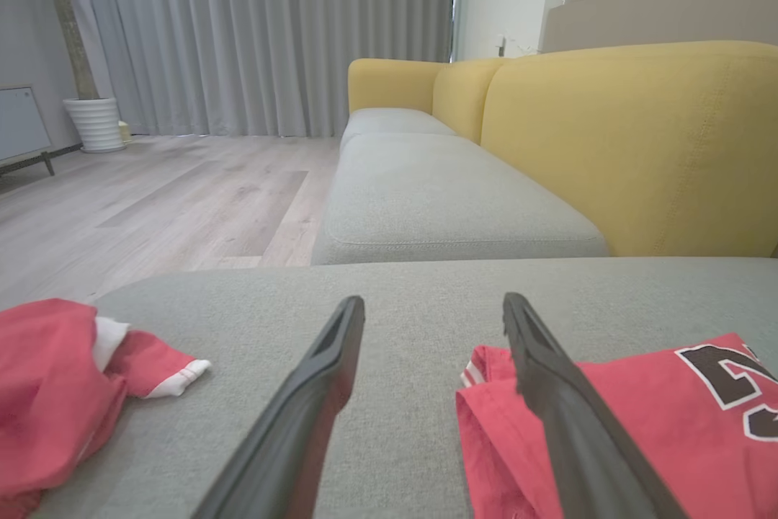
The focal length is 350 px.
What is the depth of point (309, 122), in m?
3.428
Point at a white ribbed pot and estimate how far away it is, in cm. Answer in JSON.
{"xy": [94, 112], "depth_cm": 241.7}
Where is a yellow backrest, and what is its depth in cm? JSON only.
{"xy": [670, 134], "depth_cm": 58.9}
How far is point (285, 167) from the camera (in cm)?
236.0
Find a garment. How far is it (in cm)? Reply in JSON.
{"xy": [734, 440], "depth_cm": 18.8}
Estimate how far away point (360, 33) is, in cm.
314.2
